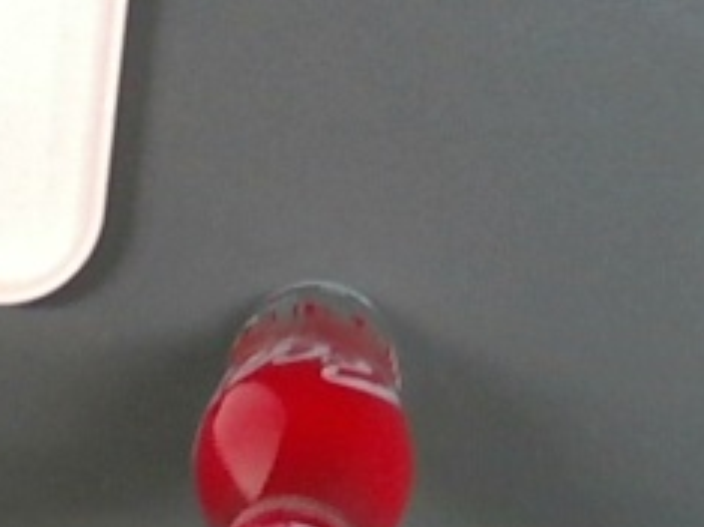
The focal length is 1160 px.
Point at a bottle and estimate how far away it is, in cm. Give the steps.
Location: (304, 447)
Opposite edges: (199, 485), (411, 485)
Span in the image = 411 - 199 = 212 px
Actual span ≈ 4.9 cm
Depth = focal length * actual span / span in the image = 1160 * 4.9 / 212 = 26.8 cm
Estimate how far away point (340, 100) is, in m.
0.366
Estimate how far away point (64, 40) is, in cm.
37.1
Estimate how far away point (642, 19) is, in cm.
35.5
